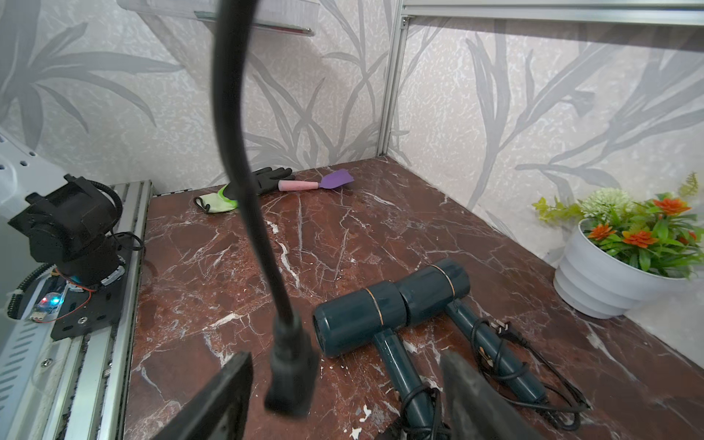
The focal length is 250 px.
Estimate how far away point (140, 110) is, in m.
0.56
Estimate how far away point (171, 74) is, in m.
0.56
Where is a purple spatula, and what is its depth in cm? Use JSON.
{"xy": [338, 178], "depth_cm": 68.0}
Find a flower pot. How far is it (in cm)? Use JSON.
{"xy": [597, 283], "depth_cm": 37.3}
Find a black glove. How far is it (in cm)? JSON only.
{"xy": [267, 176], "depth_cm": 64.6}
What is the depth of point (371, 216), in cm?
58.6
